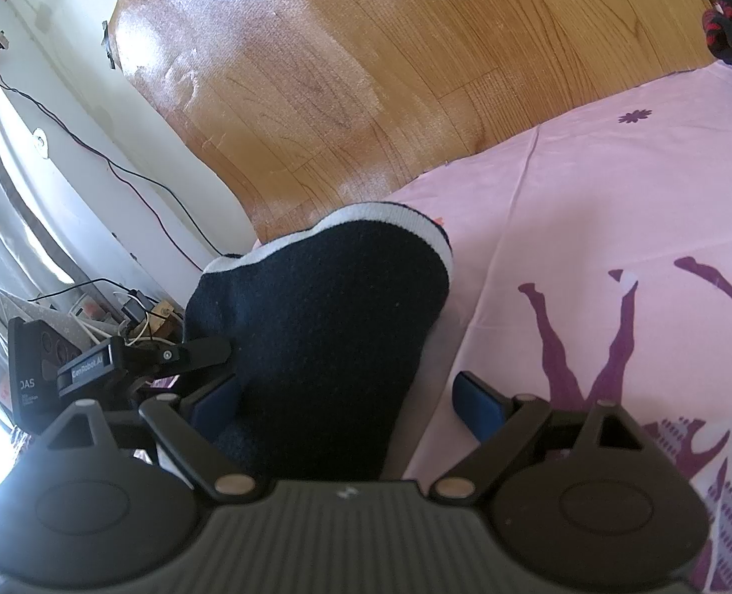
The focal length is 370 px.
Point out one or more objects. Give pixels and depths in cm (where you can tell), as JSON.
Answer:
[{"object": "white wall", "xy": [100, 138], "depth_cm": 66.2}, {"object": "trailing black cable", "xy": [109, 161]}]

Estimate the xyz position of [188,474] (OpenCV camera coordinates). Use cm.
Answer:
(-3.2, 3.3, 6.1)

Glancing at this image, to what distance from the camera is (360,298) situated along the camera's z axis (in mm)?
158

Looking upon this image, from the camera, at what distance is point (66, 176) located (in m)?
0.615

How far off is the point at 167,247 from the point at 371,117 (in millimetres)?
547

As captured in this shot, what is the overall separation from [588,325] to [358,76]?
39.3 cm

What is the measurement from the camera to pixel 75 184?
0.628m

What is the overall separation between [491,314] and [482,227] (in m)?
0.095

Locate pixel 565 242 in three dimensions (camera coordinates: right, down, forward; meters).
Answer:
(0.110, -0.030, 0.192)

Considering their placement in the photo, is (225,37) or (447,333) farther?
(225,37)

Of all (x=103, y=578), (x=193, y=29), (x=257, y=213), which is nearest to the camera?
(x=103, y=578)

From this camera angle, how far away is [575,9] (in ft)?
0.815

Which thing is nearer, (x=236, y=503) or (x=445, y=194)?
(x=236, y=503)

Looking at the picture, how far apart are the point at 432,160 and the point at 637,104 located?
0.260 m

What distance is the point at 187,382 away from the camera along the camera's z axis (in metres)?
0.208

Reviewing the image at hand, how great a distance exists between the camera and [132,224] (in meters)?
0.710

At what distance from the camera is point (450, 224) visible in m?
0.301

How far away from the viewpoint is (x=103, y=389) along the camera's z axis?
181 millimetres
